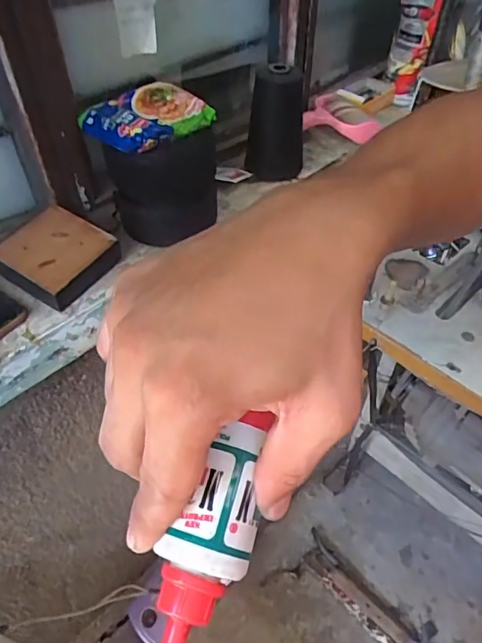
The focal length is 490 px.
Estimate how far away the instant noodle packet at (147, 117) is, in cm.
55.8
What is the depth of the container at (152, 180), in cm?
59.6
